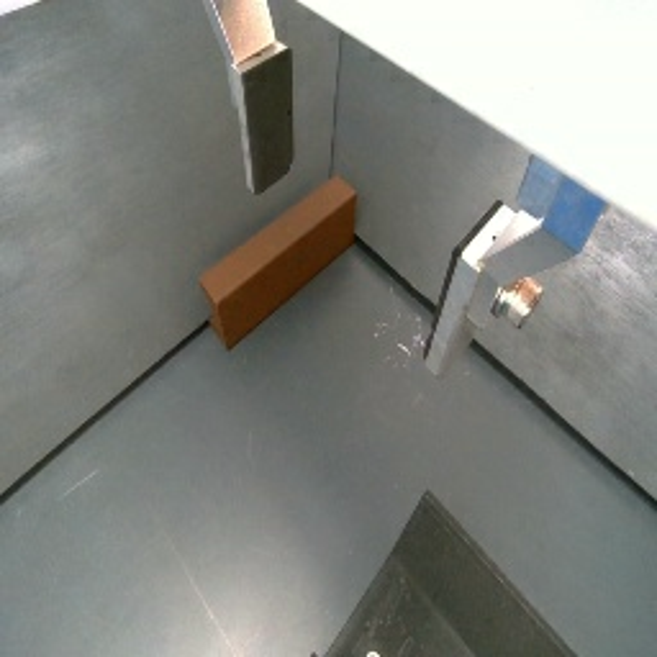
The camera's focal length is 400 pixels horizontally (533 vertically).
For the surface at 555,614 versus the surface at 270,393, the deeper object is the surface at 270,393.
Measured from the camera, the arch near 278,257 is 0.330 m away.
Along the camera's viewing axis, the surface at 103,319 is 0.306 m out.
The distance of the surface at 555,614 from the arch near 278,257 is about 0.268 m.
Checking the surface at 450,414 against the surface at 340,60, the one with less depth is the surface at 450,414.
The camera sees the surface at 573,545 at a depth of 0.269 m.
